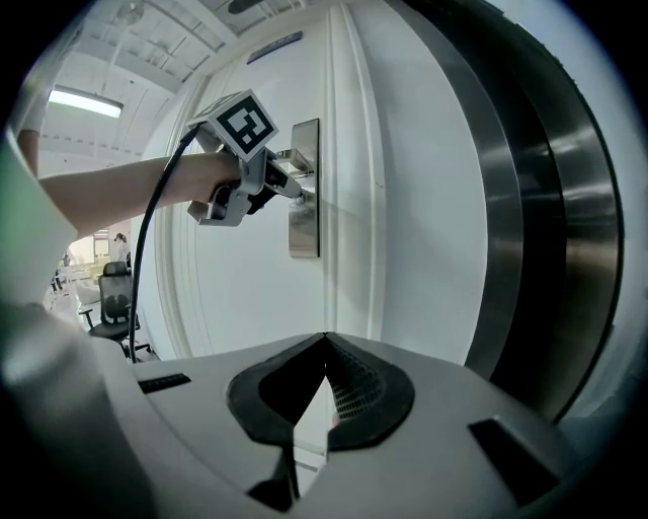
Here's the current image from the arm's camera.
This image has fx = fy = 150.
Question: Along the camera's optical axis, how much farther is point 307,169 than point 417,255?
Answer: Approx. 7.4 cm

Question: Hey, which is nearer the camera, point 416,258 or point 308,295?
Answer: Point 416,258

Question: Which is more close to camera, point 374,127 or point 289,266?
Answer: Point 374,127

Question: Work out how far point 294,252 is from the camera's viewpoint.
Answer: Approx. 32.5 cm

